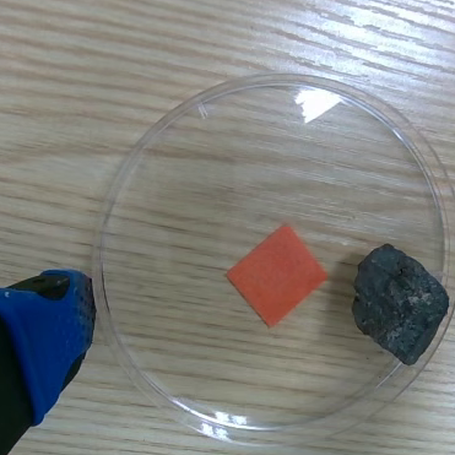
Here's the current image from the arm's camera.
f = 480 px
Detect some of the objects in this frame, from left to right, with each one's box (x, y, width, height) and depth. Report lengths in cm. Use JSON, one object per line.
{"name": "orange paper square", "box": [227, 226, 99, 100], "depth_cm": 12.9}
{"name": "black rock", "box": [352, 244, 97, 121], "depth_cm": 11.8}

